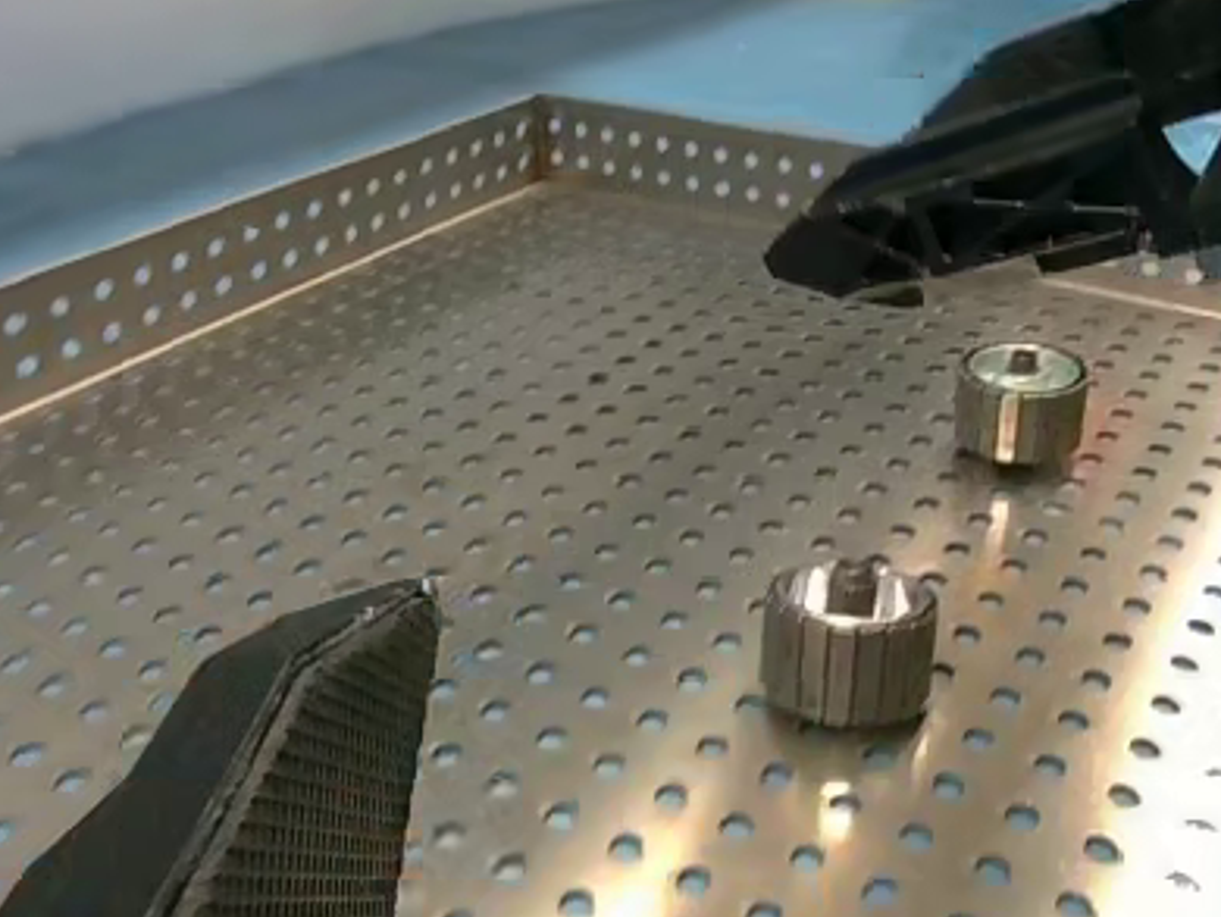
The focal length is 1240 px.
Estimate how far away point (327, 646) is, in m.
0.086
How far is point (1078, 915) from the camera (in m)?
0.213
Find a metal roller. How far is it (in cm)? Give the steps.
Location: (853, 630)
Endpoints: (765, 643), (934, 643)
Apparent size = 934 - 765 = 169 px
True size ≈ 3.3 cm
Depth = focal length × true size / apparent size = 1240 × 3.3 / 169 = 24.2 cm
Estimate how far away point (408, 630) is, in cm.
9.7
